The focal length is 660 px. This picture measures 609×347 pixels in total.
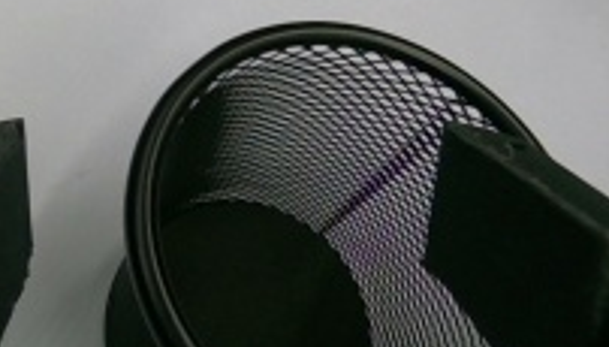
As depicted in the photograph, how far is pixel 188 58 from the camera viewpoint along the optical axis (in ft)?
0.811

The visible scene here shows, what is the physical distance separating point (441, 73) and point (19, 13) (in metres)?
0.166

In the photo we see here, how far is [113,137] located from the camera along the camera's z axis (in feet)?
0.734

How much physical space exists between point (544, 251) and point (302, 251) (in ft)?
0.456

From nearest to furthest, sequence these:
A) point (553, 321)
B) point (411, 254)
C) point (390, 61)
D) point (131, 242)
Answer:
point (553, 321) < point (131, 242) < point (390, 61) < point (411, 254)

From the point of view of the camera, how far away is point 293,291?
215 mm

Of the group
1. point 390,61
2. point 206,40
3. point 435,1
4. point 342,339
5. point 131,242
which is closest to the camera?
point 131,242

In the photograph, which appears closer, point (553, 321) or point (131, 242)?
point (553, 321)

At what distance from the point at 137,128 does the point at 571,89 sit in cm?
18.9

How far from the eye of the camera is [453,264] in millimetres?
107

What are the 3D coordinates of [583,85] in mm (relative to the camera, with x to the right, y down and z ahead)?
(118, -39, 308)

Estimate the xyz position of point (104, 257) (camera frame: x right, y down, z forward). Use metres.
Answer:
(-0.065, 0.027, 0.206)

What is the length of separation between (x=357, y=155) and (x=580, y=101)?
0.514 feet

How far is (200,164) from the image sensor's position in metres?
0.186

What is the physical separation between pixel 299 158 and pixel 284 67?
0.049 meters

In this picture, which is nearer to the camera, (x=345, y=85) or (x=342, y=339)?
(x=345, y=85)

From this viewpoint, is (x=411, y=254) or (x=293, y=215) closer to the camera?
(x=411, y=254)

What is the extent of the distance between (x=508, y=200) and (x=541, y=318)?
1.5 cm

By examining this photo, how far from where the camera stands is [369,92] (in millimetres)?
164

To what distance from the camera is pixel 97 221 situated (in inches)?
8.27

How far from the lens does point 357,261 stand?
21.8 centimetres

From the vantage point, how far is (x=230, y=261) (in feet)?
0.698

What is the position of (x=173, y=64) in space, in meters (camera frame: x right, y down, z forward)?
(-0.050, -0.041, 0.244)
